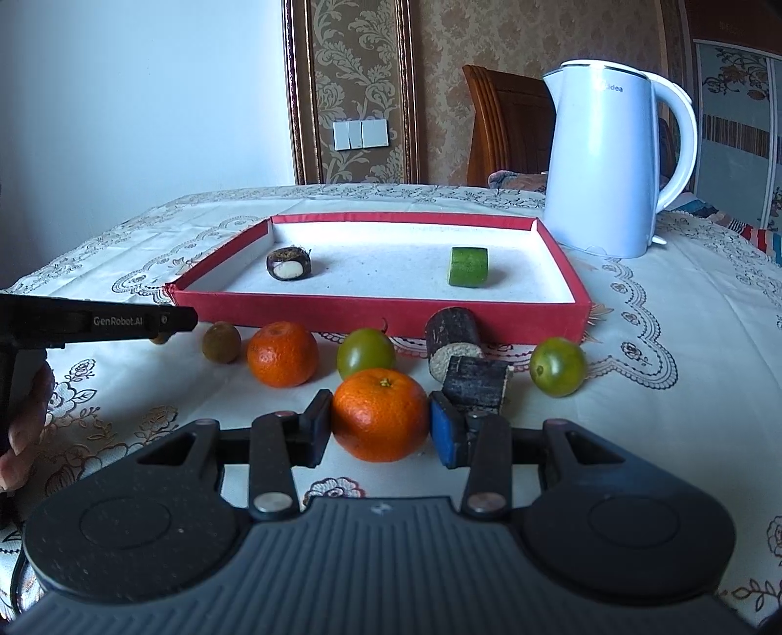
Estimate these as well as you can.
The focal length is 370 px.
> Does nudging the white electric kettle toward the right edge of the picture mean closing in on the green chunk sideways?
no
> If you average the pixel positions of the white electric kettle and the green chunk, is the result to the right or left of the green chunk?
right
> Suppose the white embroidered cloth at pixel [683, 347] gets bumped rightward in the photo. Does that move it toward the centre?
no
